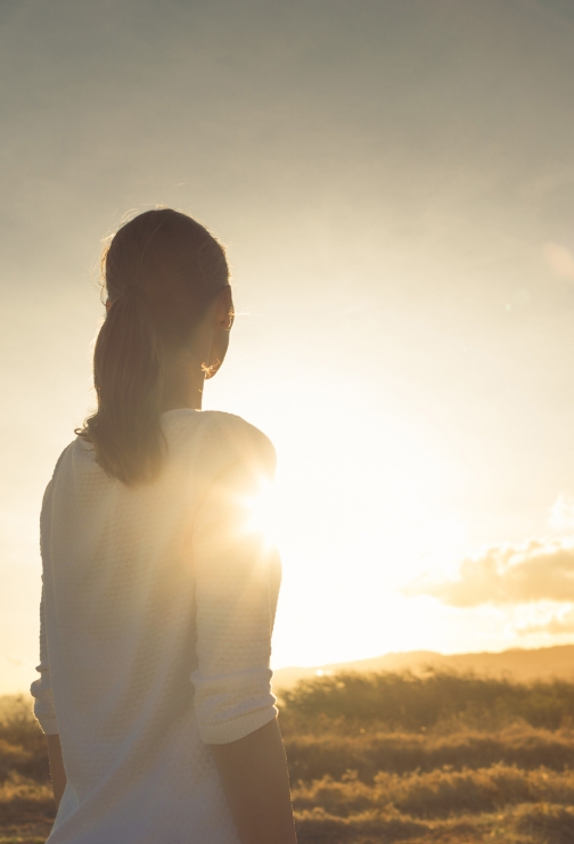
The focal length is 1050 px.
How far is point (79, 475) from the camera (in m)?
1.442
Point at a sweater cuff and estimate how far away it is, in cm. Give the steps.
Location: (236, 727)
Opposite edges: (202, 738), (276, 712)
Apparent size = √((276 − 202)² + (738 − 712)²) = 78 px
True size ≈ 9.4 cm
Distance from the camera = focal length × true size ÷ apparent size = 1050 × 9.4 ÷ 78 = 126.5 cm
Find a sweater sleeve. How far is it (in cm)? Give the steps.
Location: (232, 605)
Opposite edges: (228, 742), (237, 461)
Apparent size = √((237 − 228)² + (742 − 461)²) = 281 px
True size ≈ 34.4 cm
Distance from the camera = focal length × true size ÷ apparent size = 1050 × 34.4 ÷ 281 = 128.5 cm
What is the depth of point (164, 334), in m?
1.456
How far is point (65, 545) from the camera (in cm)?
143.7
